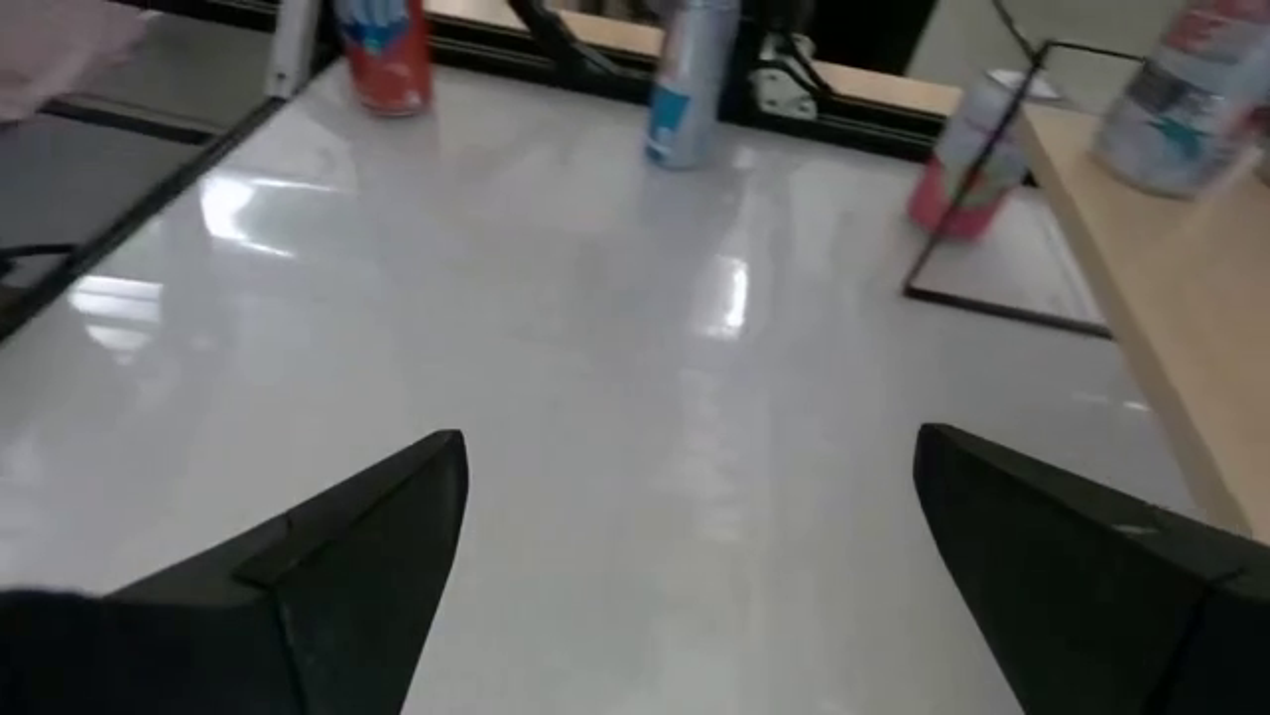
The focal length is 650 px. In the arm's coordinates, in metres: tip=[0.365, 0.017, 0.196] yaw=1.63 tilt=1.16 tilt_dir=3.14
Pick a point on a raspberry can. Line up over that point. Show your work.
Raspberry can: pixel (1179, 126)
Where the gripper would land: below the picture
Offset right in the picture ≈ 0.234 m
Offset up in the picture ≈ 0.207 m
Picture right, in the arm's axes = (cos(yaw), sin(yaw)) = (cos(1.63), sin(1.63)) = (-0.059, 0.998)
Picture up, in the arm's axes = (-sin(yaw), cos(yaw)) = (-0.998, -0.059)
Move = offset right × picture right + offset up × picture up = 0.234 × (-0.059, 0.998) + 0.207 × (-0.998, -0.059) = (-0.220, 0.221) m
New position = tip + move = (0.365, 0.017) + (-0.220, 0.221) = (0.145, 0.238) m
Length of the move = √((-0.220)² + 0.221²) = 0.312 m
Already lined up (within 0.02 m)? 0.312 ≥ 0.02, so no
